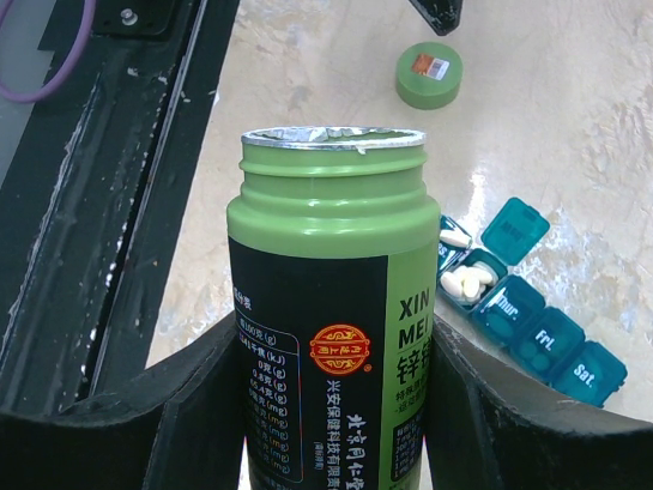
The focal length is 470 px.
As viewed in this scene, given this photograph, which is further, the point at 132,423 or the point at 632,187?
the point at 632,187

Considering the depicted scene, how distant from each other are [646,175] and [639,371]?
0.448 feet

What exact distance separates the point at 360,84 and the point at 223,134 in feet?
0.375

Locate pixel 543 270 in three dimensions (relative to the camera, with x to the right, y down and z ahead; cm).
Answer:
(14.3, 1.7, 30.6)

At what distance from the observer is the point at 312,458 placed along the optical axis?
10.5 cm

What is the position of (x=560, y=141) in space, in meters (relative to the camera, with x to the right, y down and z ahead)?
(0.169, -0.074, 0.337)

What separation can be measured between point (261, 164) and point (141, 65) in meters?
0.367

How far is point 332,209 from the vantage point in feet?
0.294

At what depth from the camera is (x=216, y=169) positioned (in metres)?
0.365

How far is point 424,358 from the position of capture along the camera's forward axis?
0.109m

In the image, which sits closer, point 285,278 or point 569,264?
point 285,278

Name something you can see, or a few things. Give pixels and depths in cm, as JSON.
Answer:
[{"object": "open green bottle", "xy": [331, 209], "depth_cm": 8.9}]

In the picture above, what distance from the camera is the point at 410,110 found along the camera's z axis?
1.185 feet

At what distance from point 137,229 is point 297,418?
11.59 inches

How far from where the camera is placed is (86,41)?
0.414m

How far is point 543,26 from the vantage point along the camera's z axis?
373mm

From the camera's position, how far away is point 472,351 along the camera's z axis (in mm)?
104

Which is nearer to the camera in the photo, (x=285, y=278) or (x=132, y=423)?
(x=132, y=423)
